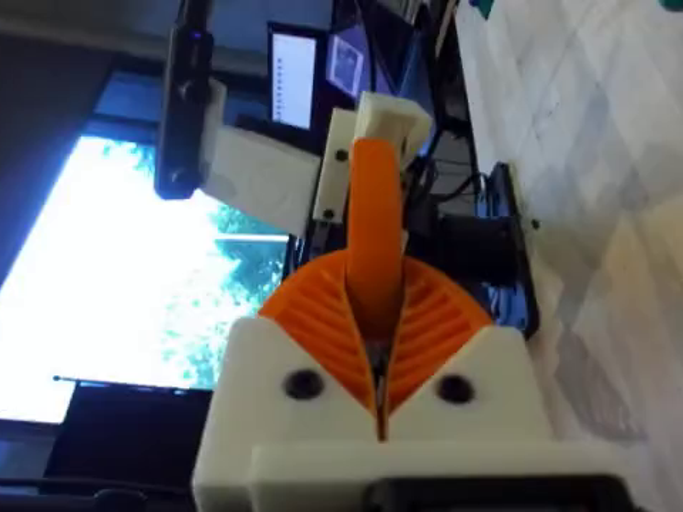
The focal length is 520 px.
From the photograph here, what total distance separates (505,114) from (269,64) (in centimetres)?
167.8

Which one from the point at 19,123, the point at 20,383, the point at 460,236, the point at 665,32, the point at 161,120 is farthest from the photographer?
the point at 19,123

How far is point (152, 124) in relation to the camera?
355.7 centimetres

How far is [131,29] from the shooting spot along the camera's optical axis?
3.586 meters

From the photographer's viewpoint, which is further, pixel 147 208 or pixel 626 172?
pixel 147 208

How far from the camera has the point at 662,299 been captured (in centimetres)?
27.6

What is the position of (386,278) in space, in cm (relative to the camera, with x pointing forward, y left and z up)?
(15.3, -1.3, -0.6)

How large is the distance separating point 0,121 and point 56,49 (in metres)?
0.750

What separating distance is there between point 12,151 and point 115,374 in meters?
1.560

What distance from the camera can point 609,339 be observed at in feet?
1.052

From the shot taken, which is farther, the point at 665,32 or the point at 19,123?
the point at 19,123

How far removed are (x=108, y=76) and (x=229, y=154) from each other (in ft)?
12.537

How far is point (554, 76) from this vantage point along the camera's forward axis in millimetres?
449

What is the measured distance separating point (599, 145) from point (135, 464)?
6.462 feet

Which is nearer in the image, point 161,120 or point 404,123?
point 404,123

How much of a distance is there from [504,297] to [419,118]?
0.833ft

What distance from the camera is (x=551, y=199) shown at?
0.427 m

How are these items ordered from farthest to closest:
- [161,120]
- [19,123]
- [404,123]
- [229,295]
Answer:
[19,123] → [229,295] → [161,120] → [404,123]

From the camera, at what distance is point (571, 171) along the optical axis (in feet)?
1.306

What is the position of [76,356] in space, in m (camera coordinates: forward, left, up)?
(2.650, 1.302, -0.494)

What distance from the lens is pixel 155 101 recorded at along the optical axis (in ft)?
12.035

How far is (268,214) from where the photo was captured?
1.222 ft

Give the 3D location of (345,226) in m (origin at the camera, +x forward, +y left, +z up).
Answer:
(0.342, -0.003, 0.019)
